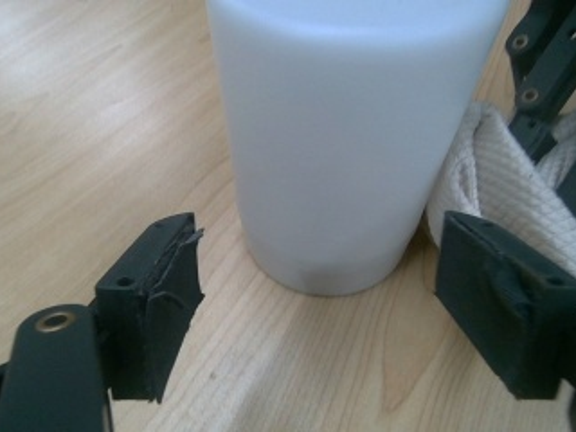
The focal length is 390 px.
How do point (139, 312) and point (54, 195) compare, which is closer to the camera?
point (139, 312)
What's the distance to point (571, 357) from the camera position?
0.068m
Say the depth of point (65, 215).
0.205m
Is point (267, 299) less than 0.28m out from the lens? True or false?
true
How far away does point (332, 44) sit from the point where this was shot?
0.088m
